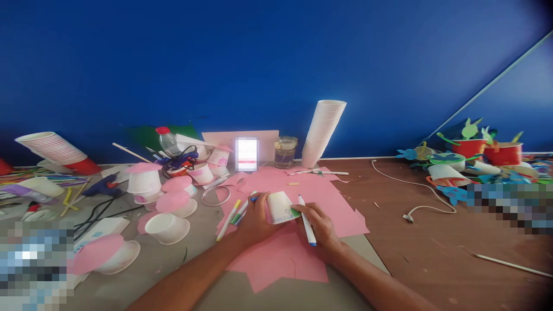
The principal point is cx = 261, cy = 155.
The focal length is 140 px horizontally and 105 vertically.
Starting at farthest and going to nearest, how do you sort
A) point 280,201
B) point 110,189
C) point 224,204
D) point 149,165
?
1. point 110,189
2. point 224,204
3. point 149,165
4. point 280,201

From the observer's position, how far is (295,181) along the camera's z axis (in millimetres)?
454

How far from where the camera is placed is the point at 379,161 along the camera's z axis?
21.91 inches

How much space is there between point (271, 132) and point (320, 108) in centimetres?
17.0

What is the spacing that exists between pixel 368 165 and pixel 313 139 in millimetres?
312

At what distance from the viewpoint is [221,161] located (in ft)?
1.525

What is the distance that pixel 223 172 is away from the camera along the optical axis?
0.495m

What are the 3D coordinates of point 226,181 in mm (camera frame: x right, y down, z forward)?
(-116, 116, 458)

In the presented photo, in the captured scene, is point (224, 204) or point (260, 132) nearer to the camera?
point (224, 204)

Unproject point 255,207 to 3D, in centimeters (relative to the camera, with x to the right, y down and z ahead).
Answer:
(-1.3, 15.4, 30.6)

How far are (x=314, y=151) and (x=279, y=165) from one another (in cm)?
14.9

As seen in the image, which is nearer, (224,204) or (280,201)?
(280,201)

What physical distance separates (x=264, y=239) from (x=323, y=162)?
16.47 inches

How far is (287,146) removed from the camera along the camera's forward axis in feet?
1.468

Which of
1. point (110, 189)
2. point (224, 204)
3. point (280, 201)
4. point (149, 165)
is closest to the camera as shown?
point (280, 201)

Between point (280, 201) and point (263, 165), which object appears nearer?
point (280, 201)

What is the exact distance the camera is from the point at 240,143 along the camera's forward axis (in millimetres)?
483

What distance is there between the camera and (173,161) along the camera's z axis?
15.54 inches

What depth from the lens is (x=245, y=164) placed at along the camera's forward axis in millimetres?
490

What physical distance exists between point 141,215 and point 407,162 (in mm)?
943

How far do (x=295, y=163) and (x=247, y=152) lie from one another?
210 mm

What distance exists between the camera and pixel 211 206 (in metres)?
0.391

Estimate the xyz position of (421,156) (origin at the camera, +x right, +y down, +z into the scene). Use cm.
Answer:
(62.0, 0.4, 53.1)
